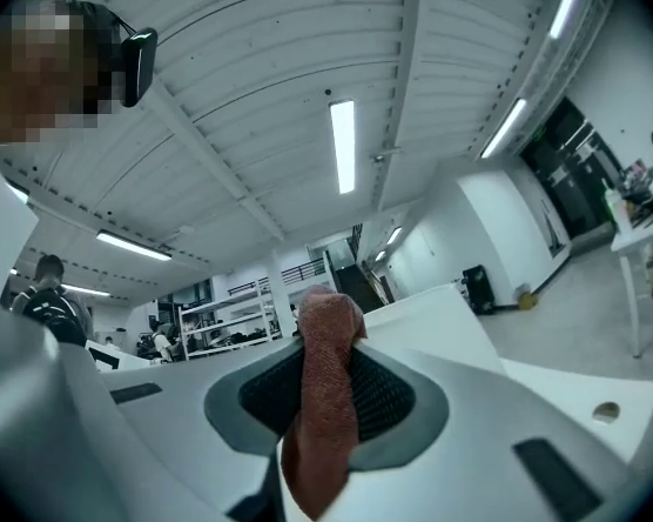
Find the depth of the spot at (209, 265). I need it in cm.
The camera is 372.2 cm from the spot at (209, 265).

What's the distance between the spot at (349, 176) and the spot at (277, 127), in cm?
Just about 95.7 cm.

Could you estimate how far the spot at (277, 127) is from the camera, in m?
1.511 m or so.

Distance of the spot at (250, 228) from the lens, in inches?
The depth is 122.3 in.

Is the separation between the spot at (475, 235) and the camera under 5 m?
Yes

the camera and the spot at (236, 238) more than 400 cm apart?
No

